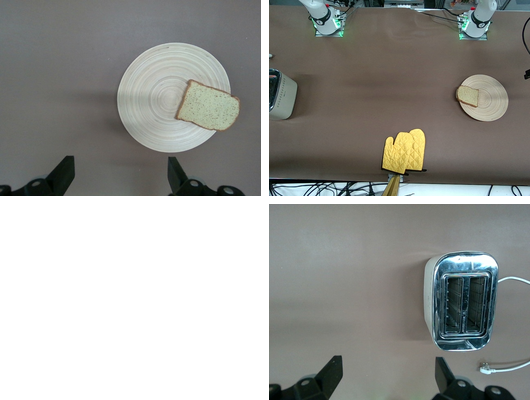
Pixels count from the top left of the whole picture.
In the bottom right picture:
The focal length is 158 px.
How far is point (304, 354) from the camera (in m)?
0.611
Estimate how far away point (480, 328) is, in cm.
39.6
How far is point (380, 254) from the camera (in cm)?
52.2
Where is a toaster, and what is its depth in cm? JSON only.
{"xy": [464, 302], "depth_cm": 37.5}
